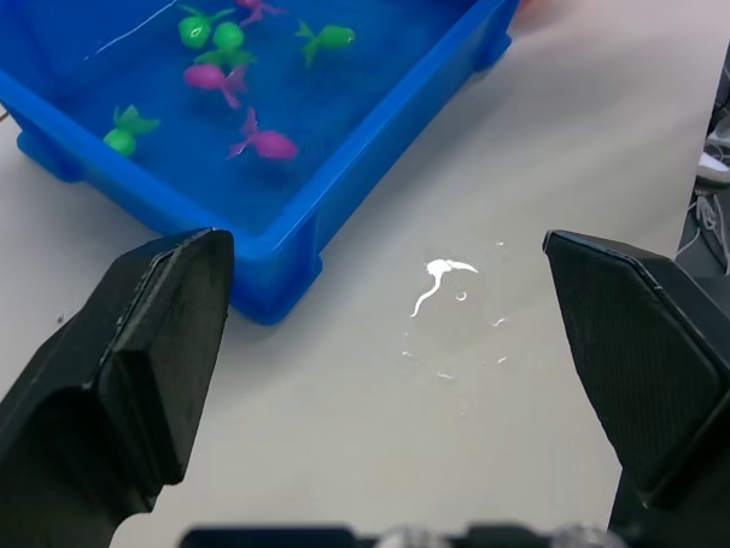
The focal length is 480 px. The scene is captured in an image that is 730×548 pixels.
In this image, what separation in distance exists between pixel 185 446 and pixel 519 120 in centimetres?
30.6

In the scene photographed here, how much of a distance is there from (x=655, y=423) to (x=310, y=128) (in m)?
0.248

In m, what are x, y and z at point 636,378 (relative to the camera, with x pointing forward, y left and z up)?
(0.069, -0.040, -0.015)

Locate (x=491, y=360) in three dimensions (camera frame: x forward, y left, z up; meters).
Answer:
(0.239, -0.064, -0.043)

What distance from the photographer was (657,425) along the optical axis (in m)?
0.065

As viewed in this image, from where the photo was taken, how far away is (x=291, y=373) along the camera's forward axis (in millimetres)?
227

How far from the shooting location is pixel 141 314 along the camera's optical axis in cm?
6.1

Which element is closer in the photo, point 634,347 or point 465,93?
point 634,347

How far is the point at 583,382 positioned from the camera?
0.084 metres

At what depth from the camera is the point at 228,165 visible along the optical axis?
0.844ft

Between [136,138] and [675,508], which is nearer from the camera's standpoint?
[675,508]

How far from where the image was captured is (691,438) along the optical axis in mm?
60

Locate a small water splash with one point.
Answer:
(439, 270)

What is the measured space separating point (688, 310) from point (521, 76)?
1.029 ft

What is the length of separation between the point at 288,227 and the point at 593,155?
0.742 feet

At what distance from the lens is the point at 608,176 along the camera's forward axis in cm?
30.2

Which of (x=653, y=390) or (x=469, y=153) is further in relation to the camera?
(x=469, y=153)

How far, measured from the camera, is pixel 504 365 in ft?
0.783
